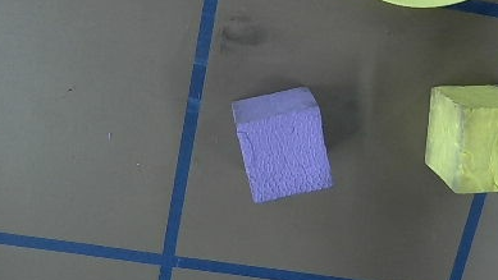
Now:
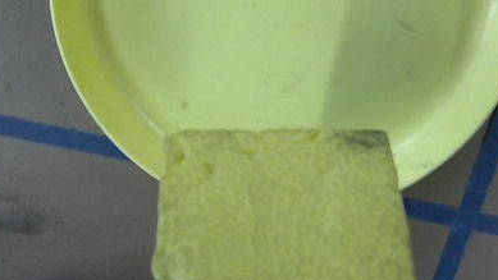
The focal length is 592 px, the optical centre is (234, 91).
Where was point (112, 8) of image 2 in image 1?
out of view
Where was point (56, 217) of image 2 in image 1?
[274, 32]
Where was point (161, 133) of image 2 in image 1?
out of view
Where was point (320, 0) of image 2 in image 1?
out of view
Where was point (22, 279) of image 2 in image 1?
[247, 79]
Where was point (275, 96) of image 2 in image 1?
out of view
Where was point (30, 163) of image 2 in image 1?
out of view
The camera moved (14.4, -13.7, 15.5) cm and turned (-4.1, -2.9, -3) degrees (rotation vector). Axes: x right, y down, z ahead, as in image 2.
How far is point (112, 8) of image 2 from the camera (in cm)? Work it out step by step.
Match in image 1: out of view, so can't triangulate
Estimated depth: about 25.2 cm
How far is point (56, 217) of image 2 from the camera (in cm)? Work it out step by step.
Match in image 1: (274, 32)
Lens distortion: small
Without the rotation = (274, 32) rotated by (4.1, 2.9, 3) degrees = (309, -9)
Parallax in x = 309 - 56 = 253 px
Pixels from centre = 309 - 234 = 75 px
Depth = (focal length * move right - pixels from centre * move ahead) / parallax = (592 * 14.4 - 75 * 15.5) / 253 = (8524.8 - 1162.5) / 253 = 7362.3 / 253 = 29.1 cm
